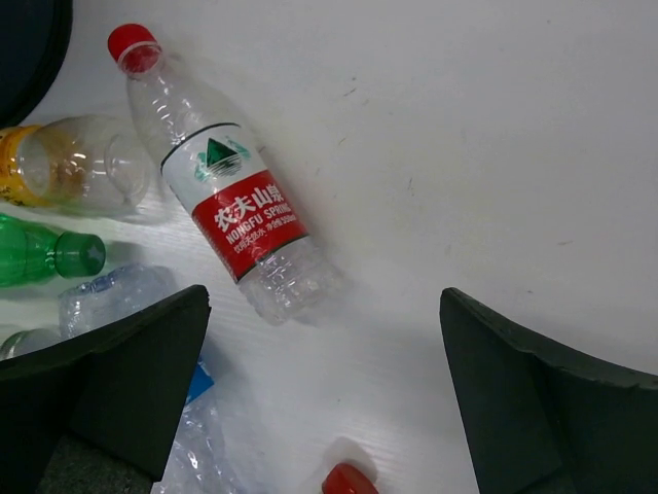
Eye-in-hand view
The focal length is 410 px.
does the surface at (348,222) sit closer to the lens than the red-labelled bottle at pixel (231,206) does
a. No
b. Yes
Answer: a.
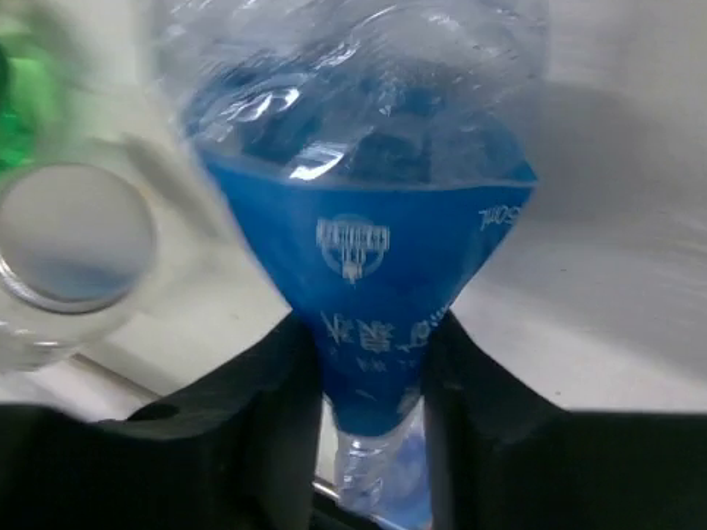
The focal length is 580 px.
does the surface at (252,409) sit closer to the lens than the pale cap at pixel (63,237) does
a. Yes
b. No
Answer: a.
